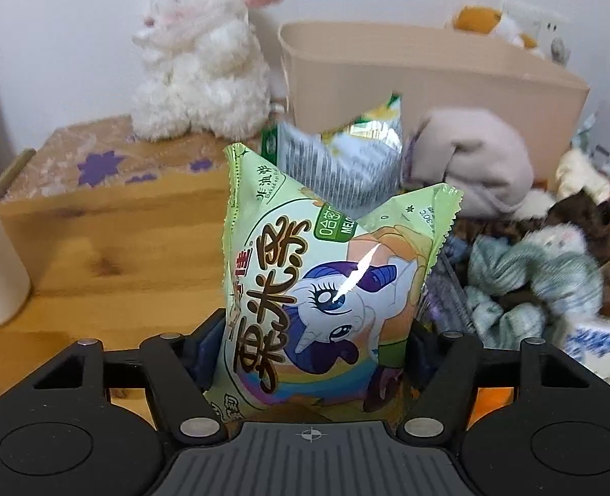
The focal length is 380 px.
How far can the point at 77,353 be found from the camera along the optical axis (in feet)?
0.28

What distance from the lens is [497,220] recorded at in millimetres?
217

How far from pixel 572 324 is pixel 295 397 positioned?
0.12 meters

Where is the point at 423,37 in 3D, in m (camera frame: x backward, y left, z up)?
(-0.399, -0.144, 0.256)

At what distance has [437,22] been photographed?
469 millimetres

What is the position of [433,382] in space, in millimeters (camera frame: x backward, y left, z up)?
(-78, -29, -30)

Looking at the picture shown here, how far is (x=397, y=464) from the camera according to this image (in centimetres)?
5.3

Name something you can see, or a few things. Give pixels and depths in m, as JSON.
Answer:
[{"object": "light-green snack bag", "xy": [328, 290], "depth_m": 0.107}, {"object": "white lamb plush", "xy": [201, 46], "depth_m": 0.337}, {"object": "beige bin", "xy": [415, 71], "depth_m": 0.235}, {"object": "wooden desk", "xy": [110, 239], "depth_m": 0.278}, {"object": "silver snack bag", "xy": [344, 153], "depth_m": 0.202}]

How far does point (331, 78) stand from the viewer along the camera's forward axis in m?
0.24

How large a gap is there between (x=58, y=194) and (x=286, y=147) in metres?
0.28

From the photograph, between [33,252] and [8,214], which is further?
[8,214]

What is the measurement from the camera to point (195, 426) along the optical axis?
0.208 feet

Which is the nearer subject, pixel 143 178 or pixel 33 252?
pixel 33 252

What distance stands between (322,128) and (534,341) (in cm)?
22.1

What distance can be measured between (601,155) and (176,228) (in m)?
0.62

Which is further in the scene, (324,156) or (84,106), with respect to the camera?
(84,106)

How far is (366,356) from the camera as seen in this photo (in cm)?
10.7

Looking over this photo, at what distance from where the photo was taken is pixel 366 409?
11.0cm
